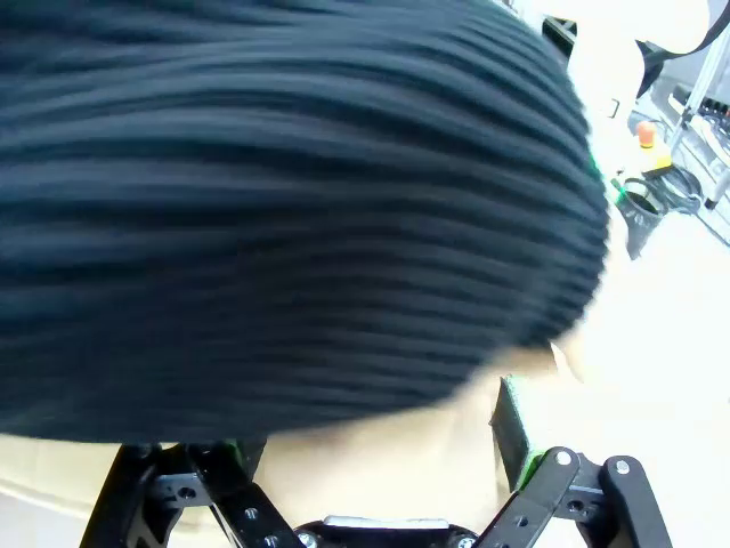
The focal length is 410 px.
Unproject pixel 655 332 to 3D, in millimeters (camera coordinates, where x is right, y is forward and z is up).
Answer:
(393, 461, -71)

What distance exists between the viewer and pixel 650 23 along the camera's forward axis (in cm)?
35.3

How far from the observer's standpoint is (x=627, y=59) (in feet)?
1.46

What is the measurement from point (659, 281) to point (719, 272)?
0.17m

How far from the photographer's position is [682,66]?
1.29 metres

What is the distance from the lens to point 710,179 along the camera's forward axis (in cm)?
63.7

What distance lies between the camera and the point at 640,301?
19.42 inches

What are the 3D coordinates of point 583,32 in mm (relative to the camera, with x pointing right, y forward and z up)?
(318, 466, 360)

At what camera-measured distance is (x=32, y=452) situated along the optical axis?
216 mm

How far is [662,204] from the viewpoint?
50.3 centimetres

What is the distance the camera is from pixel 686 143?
69.5cm

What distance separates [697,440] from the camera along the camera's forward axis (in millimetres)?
355

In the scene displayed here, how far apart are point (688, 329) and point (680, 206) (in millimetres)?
287

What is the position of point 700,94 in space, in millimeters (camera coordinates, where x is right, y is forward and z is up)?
(716, 603, 397)
